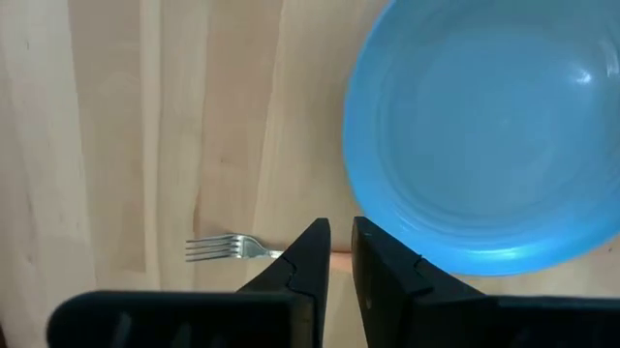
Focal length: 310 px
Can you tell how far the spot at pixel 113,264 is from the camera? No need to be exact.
290 mm
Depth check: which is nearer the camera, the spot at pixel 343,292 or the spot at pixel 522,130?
The spot at pixel 522,130
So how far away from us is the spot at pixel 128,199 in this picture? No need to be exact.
264 mm
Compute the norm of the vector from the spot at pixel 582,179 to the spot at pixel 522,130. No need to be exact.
64 mm
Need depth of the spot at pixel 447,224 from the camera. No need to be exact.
255 mm
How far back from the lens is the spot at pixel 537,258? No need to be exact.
255 mm
